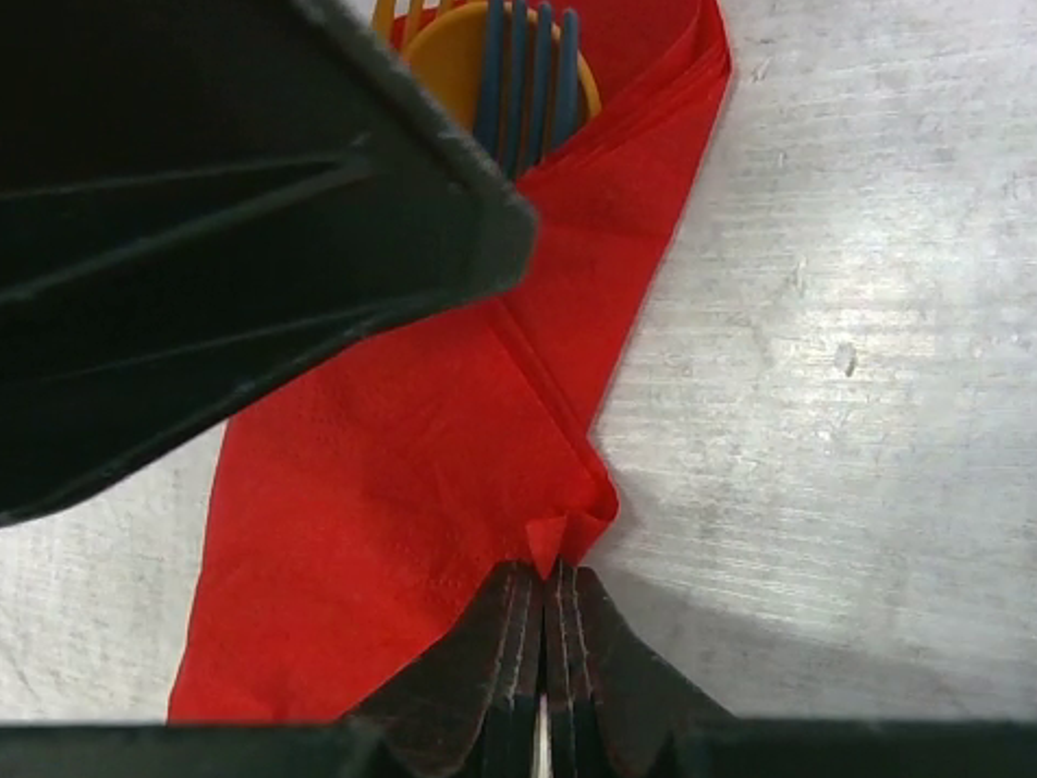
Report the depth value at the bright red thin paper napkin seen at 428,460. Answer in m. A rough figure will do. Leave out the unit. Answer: 0.15
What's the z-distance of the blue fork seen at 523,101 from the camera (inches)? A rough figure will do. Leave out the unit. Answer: 6
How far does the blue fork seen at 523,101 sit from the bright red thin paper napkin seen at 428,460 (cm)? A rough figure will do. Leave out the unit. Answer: 6
